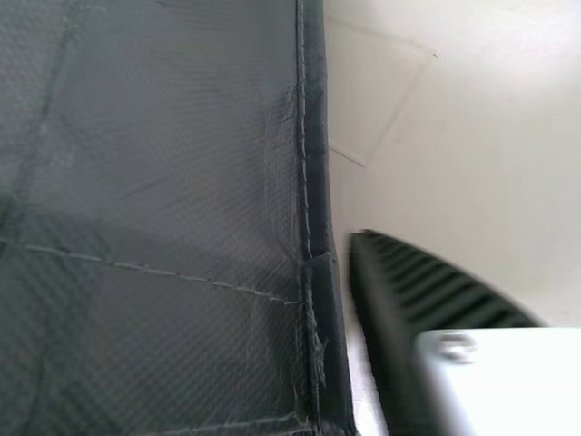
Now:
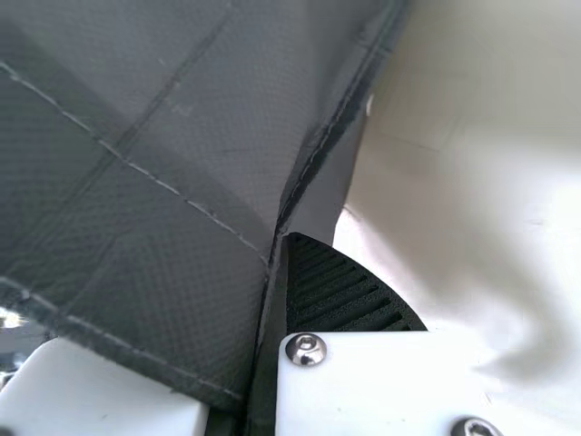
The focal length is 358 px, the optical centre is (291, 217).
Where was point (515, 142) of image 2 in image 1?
[480, 170]
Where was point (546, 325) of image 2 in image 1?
out of view
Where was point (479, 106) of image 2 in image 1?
[431, 96]
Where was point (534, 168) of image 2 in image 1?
[505, 222]
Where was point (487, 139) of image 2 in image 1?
[437, 155]
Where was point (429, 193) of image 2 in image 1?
[337, 224]
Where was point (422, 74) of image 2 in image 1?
[348, 22]
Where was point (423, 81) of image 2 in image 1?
[348, 35]
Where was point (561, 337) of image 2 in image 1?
out of view
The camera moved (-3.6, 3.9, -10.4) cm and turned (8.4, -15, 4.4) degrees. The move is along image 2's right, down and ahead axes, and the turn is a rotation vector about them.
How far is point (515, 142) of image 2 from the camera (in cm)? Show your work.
Same point in image 1: (480, 170)
Lens distortion: small
Corrected for the turn = (480, 170) rotated by (-8.4, 15, -4.4) degrees = (616, 198)
Disparity in x = 616 − 515 = 101 px
Pixels from centre = 616 − 291 = 325 px
Depth = (focal length × move right − pixels from centre × move ahead) / disparity = (358 × (-3.6) − 325 × (-10.4)) / 101 = (-1288.8 − (-3380)) / 101 = 2091.2 / 101 = 20.7 cm
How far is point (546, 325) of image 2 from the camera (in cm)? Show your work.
Same point in image 1: out of view, so can't triangulate
Depth by eye ≈ 18.4 cm
